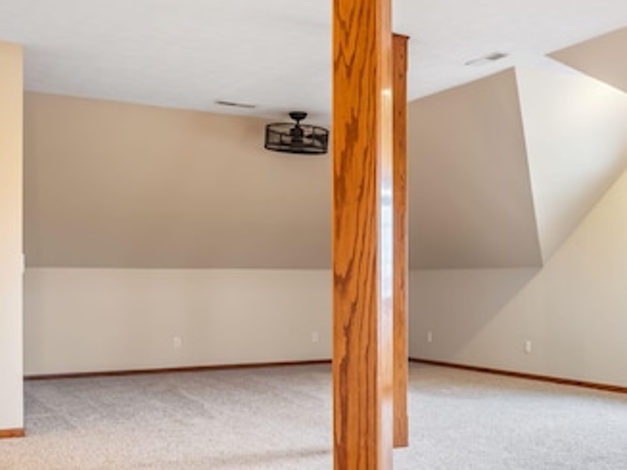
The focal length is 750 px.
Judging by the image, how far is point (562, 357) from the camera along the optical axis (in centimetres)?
755

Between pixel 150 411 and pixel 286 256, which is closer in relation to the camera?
pixel 150 411

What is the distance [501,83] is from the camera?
606cm

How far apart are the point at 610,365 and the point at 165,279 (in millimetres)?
5317

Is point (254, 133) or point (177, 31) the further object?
point (254, 133)

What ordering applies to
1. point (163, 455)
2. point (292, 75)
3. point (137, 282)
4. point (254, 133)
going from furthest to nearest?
1. point (137, 282)
2. point (254, 133)
3. point (292, 75)
4. point (163, 455)

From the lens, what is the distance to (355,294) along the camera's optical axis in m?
2.59

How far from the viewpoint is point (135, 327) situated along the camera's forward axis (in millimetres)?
9224

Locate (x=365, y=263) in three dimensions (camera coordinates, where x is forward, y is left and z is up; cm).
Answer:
(258, -18, -10)

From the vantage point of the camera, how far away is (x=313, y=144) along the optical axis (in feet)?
23.3

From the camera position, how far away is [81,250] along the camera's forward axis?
8.79 meters

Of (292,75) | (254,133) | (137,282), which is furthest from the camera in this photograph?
(137,282)

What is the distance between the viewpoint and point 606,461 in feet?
13.8

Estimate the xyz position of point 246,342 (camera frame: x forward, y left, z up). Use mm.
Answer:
(9785, 845, -1392)

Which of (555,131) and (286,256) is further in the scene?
(286,256)

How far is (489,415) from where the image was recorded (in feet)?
19.2

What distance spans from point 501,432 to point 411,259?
473cm

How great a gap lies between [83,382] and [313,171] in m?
3.37

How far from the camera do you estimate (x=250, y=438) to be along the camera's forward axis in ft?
17.2

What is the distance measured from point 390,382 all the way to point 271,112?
5.07 meters

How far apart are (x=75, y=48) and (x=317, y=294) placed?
5.41m

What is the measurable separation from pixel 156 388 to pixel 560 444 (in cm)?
449

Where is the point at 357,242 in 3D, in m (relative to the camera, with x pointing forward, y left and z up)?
(2.60, -0.16, -0.03)
